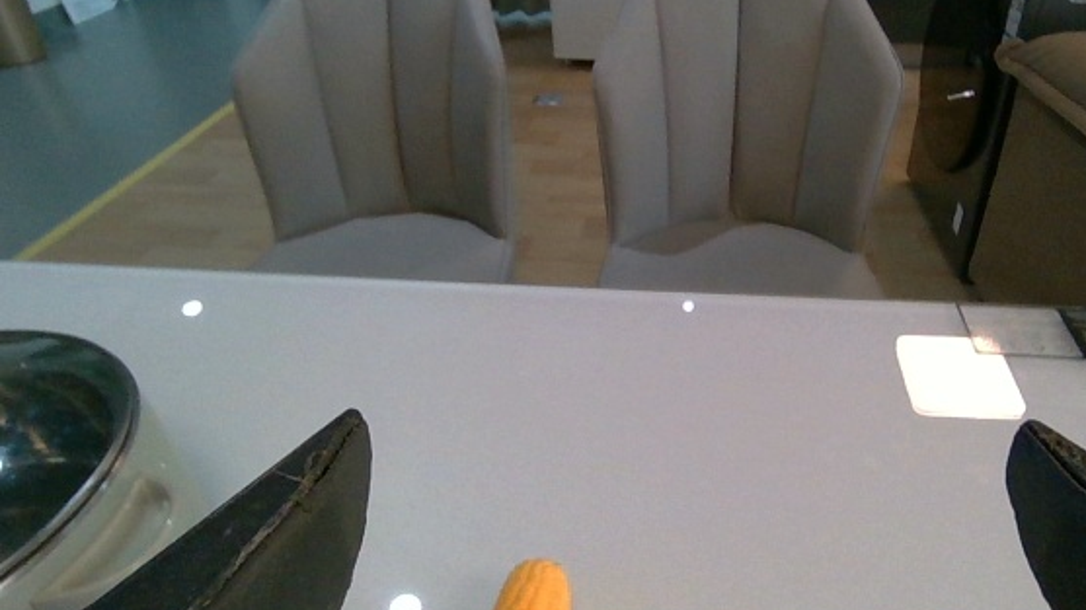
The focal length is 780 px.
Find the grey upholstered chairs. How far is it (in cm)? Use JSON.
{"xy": [381, 86], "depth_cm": 131.4}
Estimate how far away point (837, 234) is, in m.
1.28
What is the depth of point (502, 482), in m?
0.56
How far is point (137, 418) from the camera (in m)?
0.42
